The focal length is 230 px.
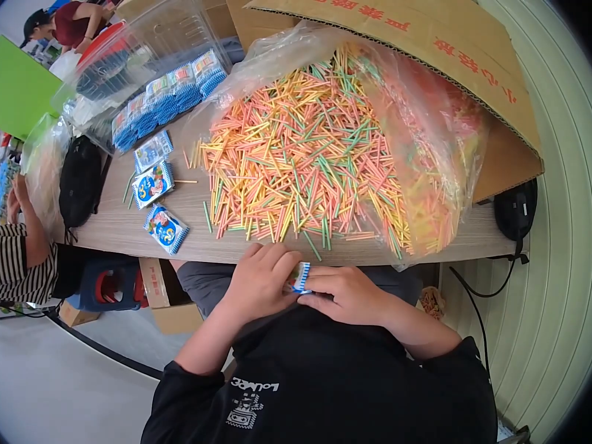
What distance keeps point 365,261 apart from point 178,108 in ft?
1.69

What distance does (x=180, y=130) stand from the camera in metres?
0.45

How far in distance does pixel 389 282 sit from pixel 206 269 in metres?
0.39

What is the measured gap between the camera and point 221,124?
1.399ft

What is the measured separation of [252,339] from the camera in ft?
1.35

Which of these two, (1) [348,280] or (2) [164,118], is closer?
(1) [348,280]

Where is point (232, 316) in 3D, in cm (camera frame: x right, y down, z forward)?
(-8.9, 13.8, 30.2)

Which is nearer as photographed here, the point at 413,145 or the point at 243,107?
the point at 413,145

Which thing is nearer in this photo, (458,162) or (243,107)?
(458,162)

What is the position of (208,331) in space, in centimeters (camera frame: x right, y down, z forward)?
(-13.4, 17.3, 31.0)

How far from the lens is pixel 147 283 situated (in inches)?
30.66

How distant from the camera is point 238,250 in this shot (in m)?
0.42

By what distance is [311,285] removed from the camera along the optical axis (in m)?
0.30

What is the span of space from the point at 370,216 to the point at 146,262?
873mm

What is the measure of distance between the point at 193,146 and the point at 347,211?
34.6cm

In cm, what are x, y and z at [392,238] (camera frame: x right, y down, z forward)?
(17.8, 3.1, 39.2)

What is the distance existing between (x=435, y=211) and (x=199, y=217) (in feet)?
1.50

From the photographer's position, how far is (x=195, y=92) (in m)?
0.41

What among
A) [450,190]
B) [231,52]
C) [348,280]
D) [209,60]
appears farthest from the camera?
[231,52]

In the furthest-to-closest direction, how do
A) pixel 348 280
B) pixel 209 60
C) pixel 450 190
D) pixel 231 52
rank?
pixel 231 52 → pixel 209 60 → pixel 450 190 → pixel 348 280

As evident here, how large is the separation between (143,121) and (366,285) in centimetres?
56.5

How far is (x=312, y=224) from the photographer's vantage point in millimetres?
405

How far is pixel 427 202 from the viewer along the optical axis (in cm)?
37.3
